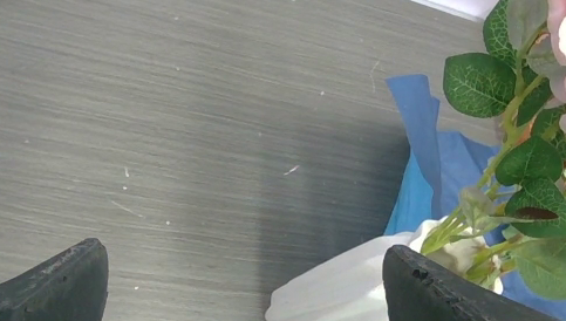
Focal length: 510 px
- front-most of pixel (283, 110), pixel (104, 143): pixel (104, 143)
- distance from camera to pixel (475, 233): 29.5 centimetres
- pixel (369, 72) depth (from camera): 70.2 centimetres
